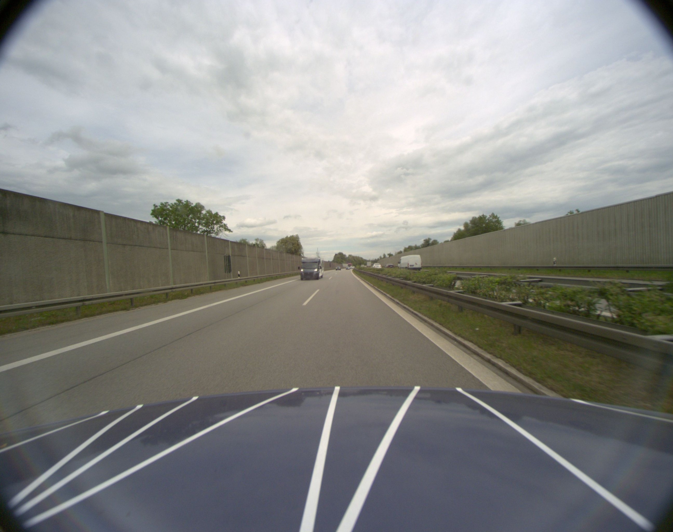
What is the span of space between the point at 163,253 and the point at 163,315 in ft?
23.5

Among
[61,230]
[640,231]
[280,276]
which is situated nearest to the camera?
[61,230]

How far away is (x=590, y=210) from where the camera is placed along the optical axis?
16363mm

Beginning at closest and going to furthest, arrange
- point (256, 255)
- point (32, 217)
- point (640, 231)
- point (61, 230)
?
point (32, 217), point (61, 230), point (640, 231), point (256, 255)

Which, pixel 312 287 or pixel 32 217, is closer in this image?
pixel 32 217

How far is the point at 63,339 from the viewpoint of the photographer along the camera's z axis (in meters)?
5.98

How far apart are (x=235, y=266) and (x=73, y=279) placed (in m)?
14.0

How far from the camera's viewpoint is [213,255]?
63.7 ft

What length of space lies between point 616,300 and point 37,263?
15271mm

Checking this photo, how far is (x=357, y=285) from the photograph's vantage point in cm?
1885

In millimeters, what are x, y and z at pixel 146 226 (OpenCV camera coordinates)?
(-10495, -2278, 12938)

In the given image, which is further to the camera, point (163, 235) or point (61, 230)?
point (163, 235)

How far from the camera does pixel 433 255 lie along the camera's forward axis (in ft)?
151

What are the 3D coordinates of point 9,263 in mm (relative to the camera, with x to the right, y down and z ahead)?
(-10444, -174, 7528)

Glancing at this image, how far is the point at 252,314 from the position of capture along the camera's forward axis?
8296 millimetres

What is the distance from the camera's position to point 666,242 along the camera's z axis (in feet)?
41.7

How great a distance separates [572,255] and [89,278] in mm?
29373

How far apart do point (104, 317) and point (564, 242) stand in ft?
92.5

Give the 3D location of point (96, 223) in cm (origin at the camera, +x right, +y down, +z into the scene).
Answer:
(-1052, -196, 1032)

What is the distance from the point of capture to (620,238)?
14.7 metres

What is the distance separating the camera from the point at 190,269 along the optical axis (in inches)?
650

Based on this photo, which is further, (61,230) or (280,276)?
(280,276)

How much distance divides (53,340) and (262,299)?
698 cm
